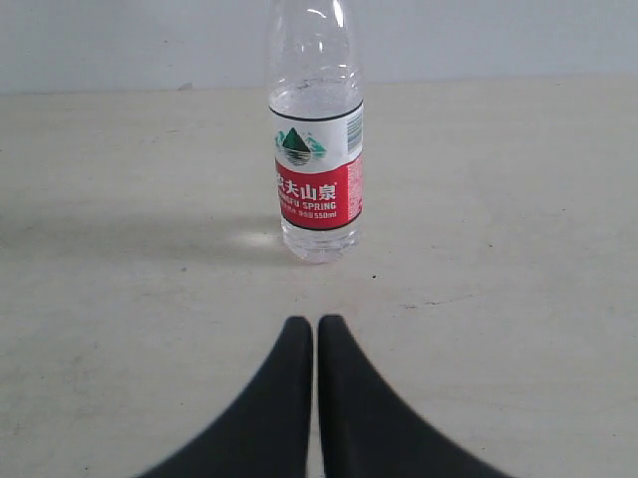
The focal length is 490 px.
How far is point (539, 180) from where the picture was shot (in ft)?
1.513

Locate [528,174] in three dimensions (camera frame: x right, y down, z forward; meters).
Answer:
(0.201, -0.042, 0.470)

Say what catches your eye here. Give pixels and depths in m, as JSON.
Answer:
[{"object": "bottle", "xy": [316, 139], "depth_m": 0.324}]

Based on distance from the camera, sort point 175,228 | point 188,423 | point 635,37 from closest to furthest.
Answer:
point 188,423 → point 175,228 → point 635,37

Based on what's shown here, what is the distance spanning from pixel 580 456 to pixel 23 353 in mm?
344

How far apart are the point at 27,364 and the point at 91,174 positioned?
23.7 centimetres

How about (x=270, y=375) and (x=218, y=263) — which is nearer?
(x=270, y=375)

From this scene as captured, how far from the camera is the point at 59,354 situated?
12.99 inches

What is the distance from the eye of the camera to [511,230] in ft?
1.334

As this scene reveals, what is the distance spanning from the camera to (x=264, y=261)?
39.2cm

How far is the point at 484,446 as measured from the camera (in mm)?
266

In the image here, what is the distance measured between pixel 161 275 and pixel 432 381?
8.51 inches

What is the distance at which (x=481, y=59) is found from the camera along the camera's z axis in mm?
635

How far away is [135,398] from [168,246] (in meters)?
0.143

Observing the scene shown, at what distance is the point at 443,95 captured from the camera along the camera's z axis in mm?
619

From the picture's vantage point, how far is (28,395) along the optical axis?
305 mm

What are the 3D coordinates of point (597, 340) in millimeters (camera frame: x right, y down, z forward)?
(179, 78, 318)

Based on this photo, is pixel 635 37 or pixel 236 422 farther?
pixel 635 37
